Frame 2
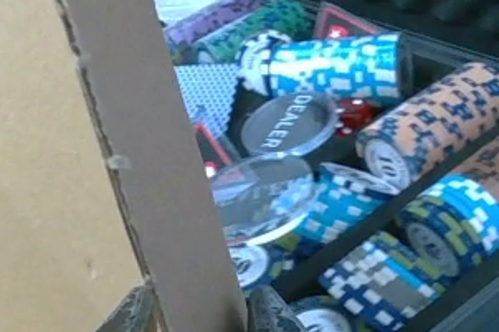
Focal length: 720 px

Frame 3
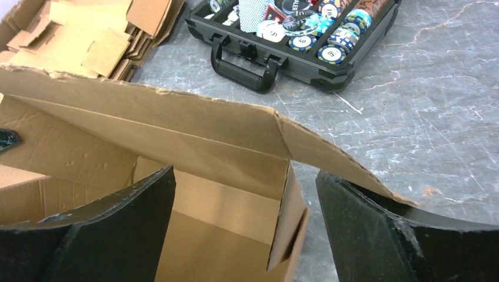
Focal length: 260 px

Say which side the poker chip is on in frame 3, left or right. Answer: right
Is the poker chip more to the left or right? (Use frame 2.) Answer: right
